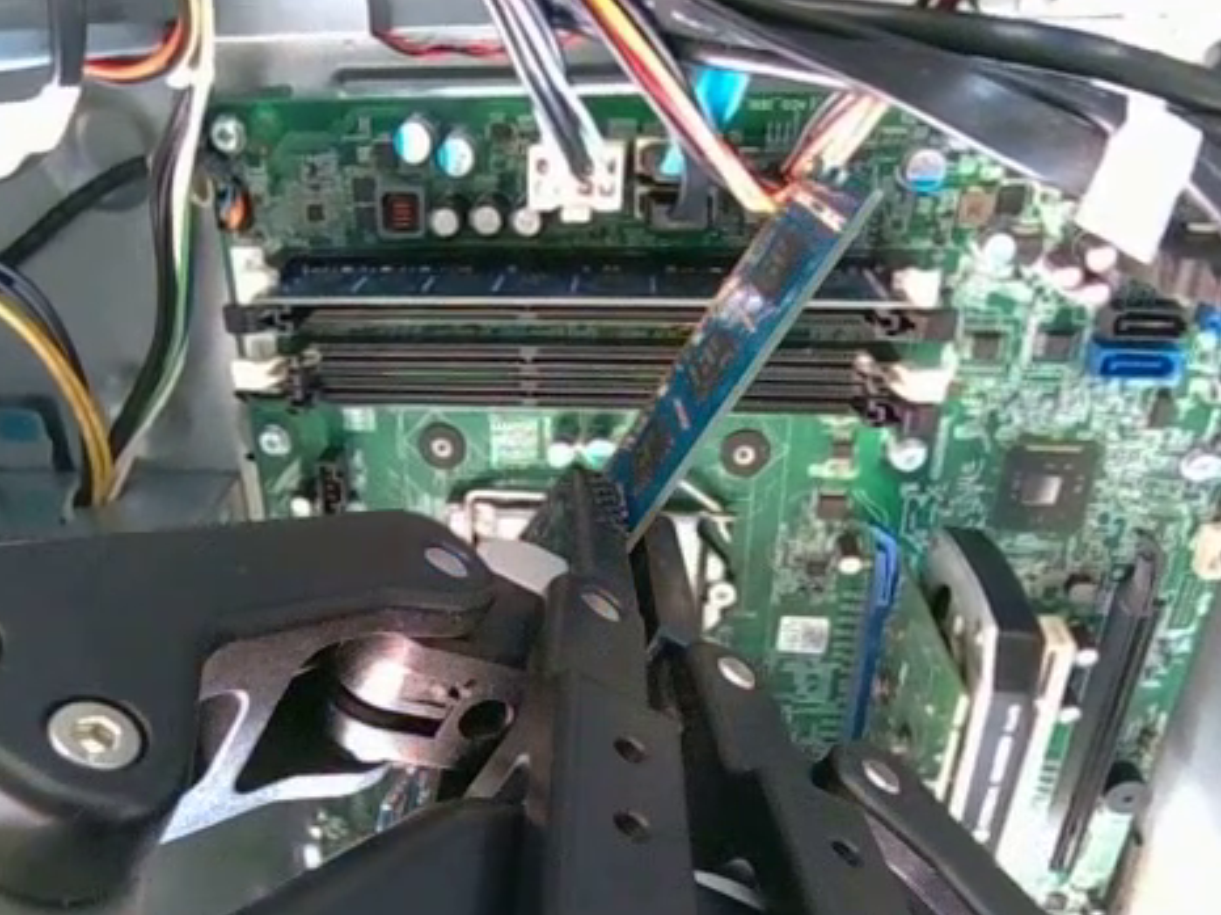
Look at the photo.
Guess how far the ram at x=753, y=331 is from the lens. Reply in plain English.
The distance from the camera to the ram at x=753, y=331 is 15.6 centimeters.
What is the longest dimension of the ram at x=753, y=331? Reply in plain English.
The object referred to as the ram at x=753, y=331 is roughly 5.5 centimeters long.
